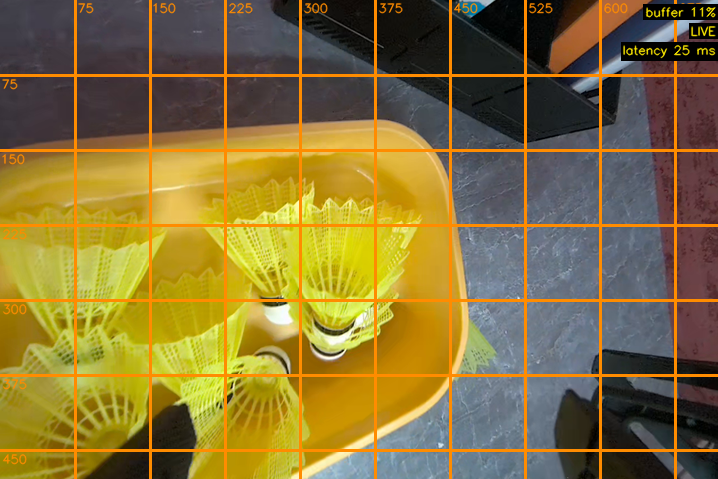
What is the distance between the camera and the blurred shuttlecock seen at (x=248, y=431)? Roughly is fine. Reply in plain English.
205 millimetres, roughly.
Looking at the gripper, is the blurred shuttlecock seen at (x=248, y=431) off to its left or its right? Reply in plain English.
Should be left.
